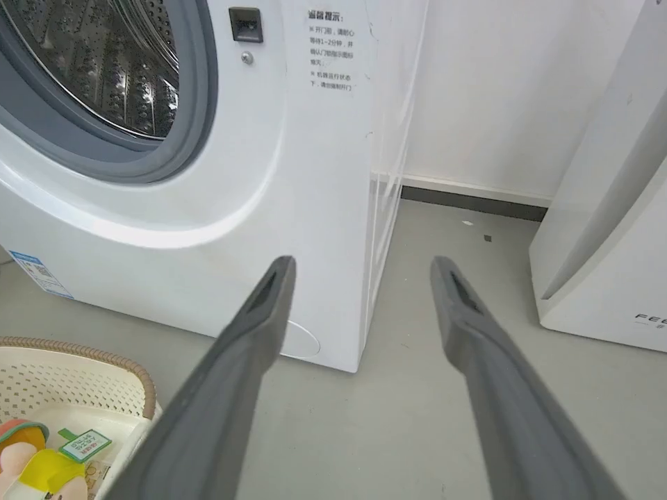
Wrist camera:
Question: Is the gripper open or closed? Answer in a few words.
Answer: It is open.

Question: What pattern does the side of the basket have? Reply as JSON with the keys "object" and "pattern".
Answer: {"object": "basket", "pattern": "small holes"}

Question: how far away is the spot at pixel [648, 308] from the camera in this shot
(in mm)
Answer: Maybe 482 millimetres.

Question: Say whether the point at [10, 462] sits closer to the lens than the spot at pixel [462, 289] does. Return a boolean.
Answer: False

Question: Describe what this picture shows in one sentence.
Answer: Two grey gripper fingers reach out over a grey floor in front of a white front-loading washing machine, with a cream basket of colourful items at the lower left and another white appliance or cabinet at the right.

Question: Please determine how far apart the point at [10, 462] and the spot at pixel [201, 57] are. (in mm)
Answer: Looks like 492 millimetres.

